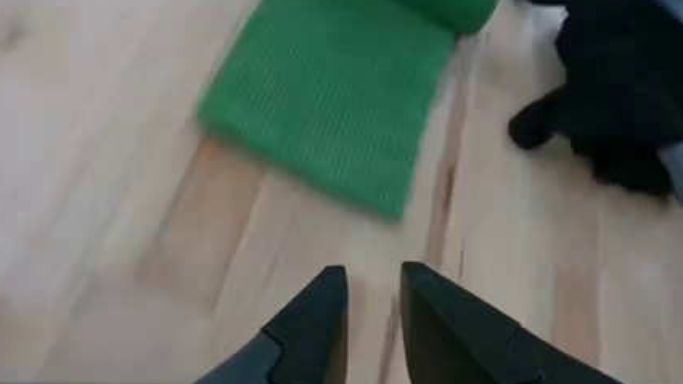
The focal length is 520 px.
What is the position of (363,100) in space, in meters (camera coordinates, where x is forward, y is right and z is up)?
(0.257, 0.011, 0.045)

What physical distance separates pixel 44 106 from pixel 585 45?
0.906ft

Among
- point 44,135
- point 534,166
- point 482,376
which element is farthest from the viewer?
point 534,166

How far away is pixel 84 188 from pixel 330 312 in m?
0.140

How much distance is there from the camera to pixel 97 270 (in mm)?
174

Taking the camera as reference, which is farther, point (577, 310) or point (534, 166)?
point (534, 166)

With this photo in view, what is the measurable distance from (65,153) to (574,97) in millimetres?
246

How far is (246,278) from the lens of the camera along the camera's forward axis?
0.636 feet

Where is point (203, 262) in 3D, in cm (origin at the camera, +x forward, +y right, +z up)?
(19.0, -5.1, -2.6)

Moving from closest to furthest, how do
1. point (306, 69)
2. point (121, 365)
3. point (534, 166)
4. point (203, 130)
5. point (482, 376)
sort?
point (482, 376) → point (121, 365) → point (203, 130) → point (306, 69) → point (534, 166)

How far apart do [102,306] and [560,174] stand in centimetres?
23.9

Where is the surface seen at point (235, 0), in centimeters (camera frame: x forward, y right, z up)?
(25.2, -5.2, 9.3)

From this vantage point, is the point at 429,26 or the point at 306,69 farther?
the point at 429,26

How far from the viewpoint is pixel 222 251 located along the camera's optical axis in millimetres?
195

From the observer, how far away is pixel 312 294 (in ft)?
0.283

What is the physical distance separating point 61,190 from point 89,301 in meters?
0.041

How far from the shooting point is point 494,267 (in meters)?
0.244

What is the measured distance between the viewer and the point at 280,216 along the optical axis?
21.1 cm

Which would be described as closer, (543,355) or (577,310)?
(543,355)

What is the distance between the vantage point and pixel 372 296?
0.212 m

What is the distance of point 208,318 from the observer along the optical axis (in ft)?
0.596

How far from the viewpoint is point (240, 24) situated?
24.6 cm

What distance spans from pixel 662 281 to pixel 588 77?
0.119 m
